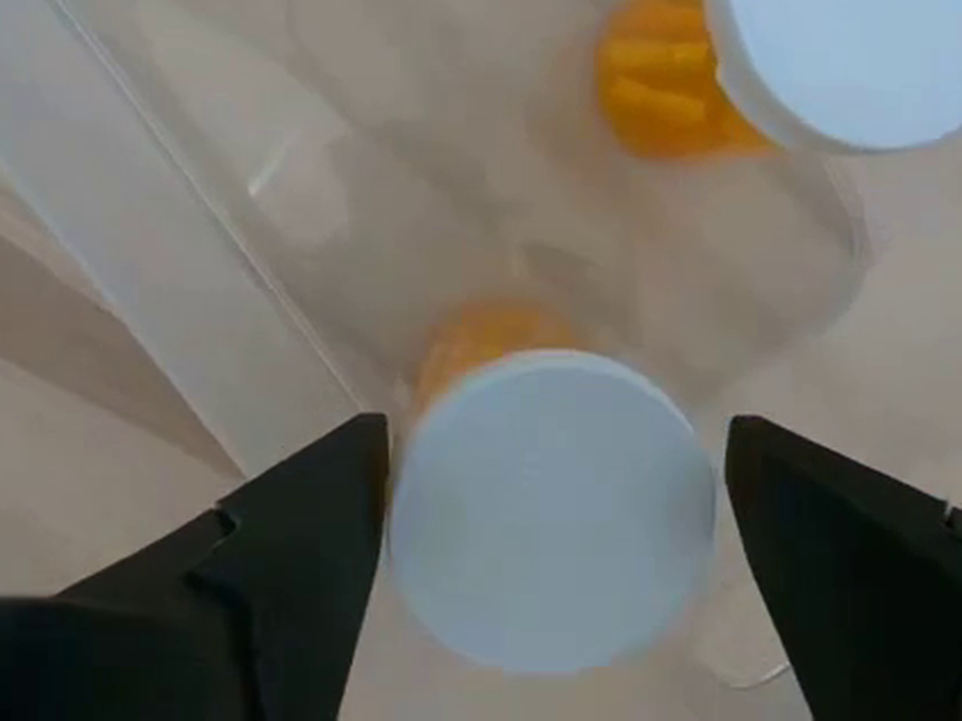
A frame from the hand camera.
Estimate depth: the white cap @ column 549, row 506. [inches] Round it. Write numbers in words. Four inches
